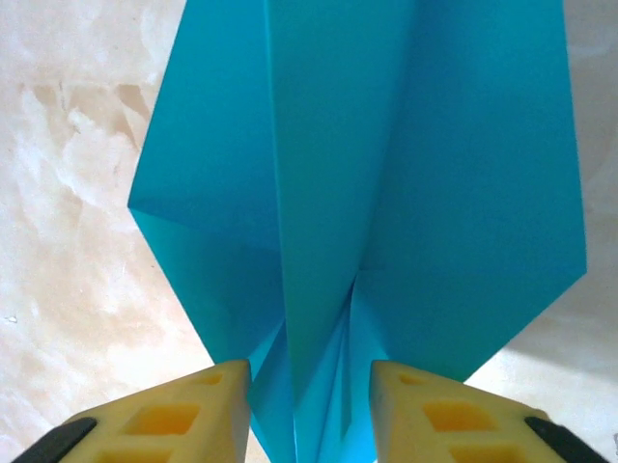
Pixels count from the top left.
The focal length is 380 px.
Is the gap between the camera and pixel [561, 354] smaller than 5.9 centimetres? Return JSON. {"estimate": false}
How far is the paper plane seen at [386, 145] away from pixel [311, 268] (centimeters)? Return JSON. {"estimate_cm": 3.7}
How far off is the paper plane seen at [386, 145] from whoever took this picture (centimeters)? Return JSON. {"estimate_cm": 9.1}
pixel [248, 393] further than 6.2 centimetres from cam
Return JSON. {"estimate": true}
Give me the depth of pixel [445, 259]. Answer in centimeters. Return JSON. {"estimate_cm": 9.3}
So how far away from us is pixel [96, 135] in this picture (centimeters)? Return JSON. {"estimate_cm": 12.8}
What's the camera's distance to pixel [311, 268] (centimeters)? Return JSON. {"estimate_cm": 7.5}
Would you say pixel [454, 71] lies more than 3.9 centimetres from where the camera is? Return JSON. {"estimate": true}
